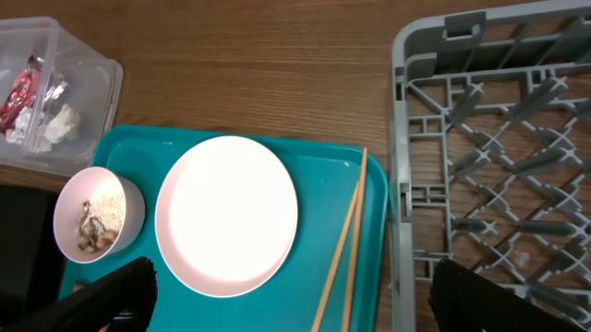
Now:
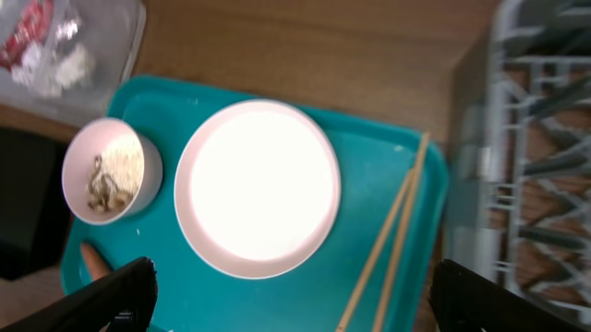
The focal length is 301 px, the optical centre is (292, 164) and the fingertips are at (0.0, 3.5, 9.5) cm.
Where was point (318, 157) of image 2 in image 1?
[277, 180]
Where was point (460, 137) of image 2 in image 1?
[390, 149]
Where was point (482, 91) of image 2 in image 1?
[392, 109]
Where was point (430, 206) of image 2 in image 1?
[378, 211]
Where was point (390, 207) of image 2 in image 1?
[345, 218]
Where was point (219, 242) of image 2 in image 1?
[198, 267]
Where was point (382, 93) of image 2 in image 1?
[328, 117]
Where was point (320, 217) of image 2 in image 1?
[284, 234]
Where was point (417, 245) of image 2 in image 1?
[370, 248]
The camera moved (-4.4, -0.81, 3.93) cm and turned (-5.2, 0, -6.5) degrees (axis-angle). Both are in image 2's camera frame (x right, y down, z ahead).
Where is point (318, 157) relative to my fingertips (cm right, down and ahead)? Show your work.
Match in image 1: (277, 180)
Lens distortion: small
With the camera's turn undone = (277, 180) rotated by (5.2, 0, 6.5) degrees = (277, 151)
Disparity in x = 277 − 318 = -41 px
Pixels from centre = 277 − 292 = -15 px
Depth = (focal length × move right − pixels from centre × move ahead) ÷ disparity = (301 × (-4.4) − (-15) × 3.93) ÷ (-41) = (-1324.4 − (-58.95)) ÷ (-41) = -1265.45 ÷ (-41) = 30.9 cm
Right of the camera = (x − centre x) × depth ÷ focal length = (318 − 292) × 30.9 ÷ 301 = 2.7 cm
Down from the camera = (y − centre y) × depth ÷ focal length = (157 − 164) × 30.9 ÷ 301 = -0.7 cm
From the fingertips = (right, down, depth) − fingertips = (2.7, -0.7, 30.9) − (0.0, 3.5, 9.5) = (2.7, -4.2, 21.4) cm
Is that point where the fingertips would close? no
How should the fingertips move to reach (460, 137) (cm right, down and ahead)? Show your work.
Match in image 1: (390, 149)
Lens distortion: small
With the camera's turn undone = (390, 149) rotated by (5.2, 0, 6.5) degrees = (393, 133)
Disparity in x = 393 − 460 = -67 px
Pixels from centre = 393 − 292 = 101 px
Depth = (focal length × move right − pixels from centre × move ahead) ÷ disparity = (301 × (-4.4) − 101 × 3.93) ÷ (-67) = (-1324.4 − 396.93) ÷ (-67) = -1721.33 ÷ (-67) = 25.7 cm
Right of the camera = (x − centre x) × depth ÷ focal length = (460 − 292) × 25.7 ÷ 301 = 14.3 cm
Down from the camera = (y − centre y) × depth ÷ focal length = (137 − 164) × 25.7 ÷ 301 = -2.3 cm
From the fingertips = (right, down, depth) − fingertips = (14.3, -2.3, 25.7) − (0.0, 3.5, 9.5) = (14.3, -5.8, 16.2) cm
Is that point where the fingertips would close? no
